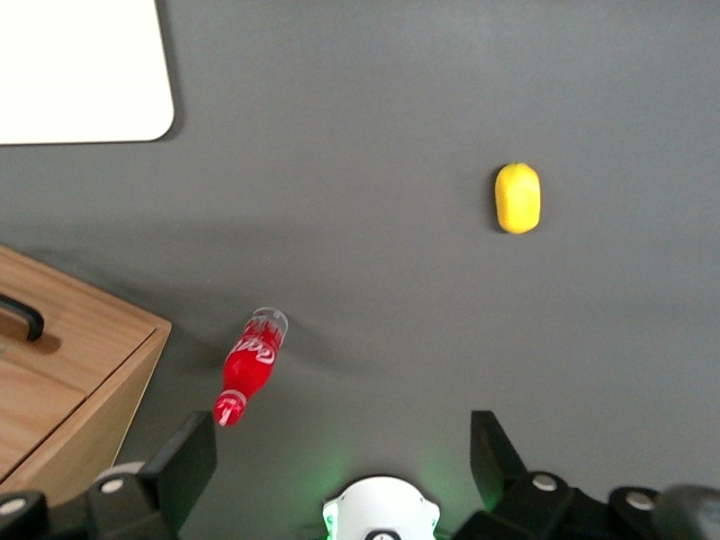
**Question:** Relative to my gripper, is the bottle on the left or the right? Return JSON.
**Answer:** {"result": "left"}

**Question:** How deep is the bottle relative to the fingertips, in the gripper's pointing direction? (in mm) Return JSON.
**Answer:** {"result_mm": 311}

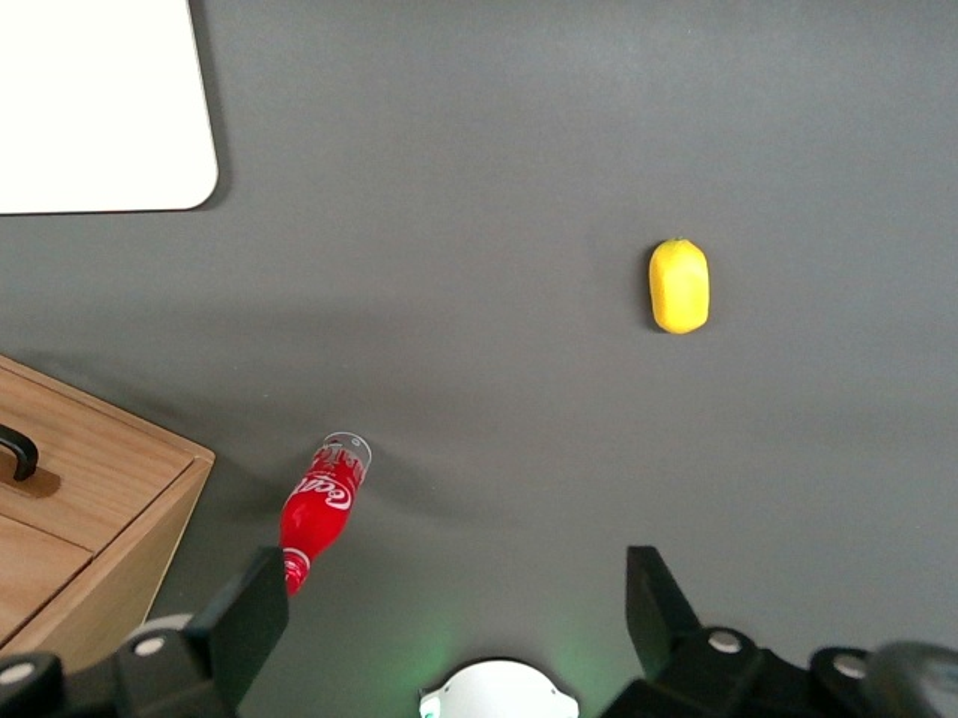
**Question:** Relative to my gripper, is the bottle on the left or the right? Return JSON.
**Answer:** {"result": "left"}

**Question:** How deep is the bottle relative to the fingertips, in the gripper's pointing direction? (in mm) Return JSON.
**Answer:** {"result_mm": 296}

